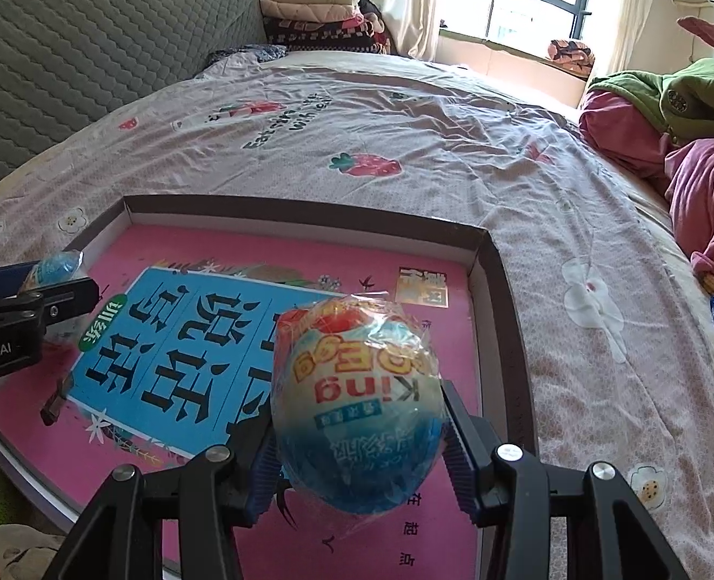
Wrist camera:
> Compared with the surface at (368, 86), is the surface at (231, 292) closer to the camera?
Yes
> The surface at (472, 28) farther than the surface at (245, 151) by, in centimetres?
185.6 cm
> Where along the depth axis is the surface at (365, 98), counting from the camera, in centimetres?
52.5 cm
> Please determine how far apart the surface at (245, 151) and the surface at (368, 86) are. Measure in centimetres.
35.9 cm
> From this vantage point, how far off is the surface at (169, 220), in centimetres?
24.1 cm
